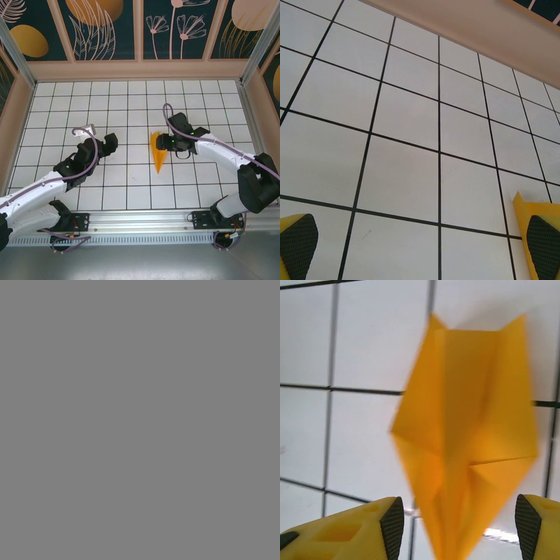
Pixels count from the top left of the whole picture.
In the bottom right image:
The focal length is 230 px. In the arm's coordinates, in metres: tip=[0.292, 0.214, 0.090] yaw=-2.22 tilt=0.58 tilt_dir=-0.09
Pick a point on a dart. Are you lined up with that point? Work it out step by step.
Dart: pixel (467, 426)
Where the gripper would land: (491, 474)
Offset right in the image ~ -0.014 m
Offset up in the image ~ 0.032 m
Image right, in the arm's axes = (cos(yaw), sin(yaw)) = (cos(-2.22), sin(-2.22)) = (-0.605, -0.797)
Image up, in the arm's axes = (-sin(yaw), cos(yaw)) = (0.797, -0.605)
Move = offset right * image right + offset up * image up = -0.014 * (-0.605, -0.797) + 0.032 * (0.797, -0.605) = (0.034, -0.008) m
New position = tip + move = (0.292, 0.214) + (0.034, -0.008) = (0.326, 0.206) m
Distance to move = sqrt(0.034**2 + (-0.008)**2) = 0.035 m
Lined up (within 0.02 m)? 0.035 >= 0.02, so no
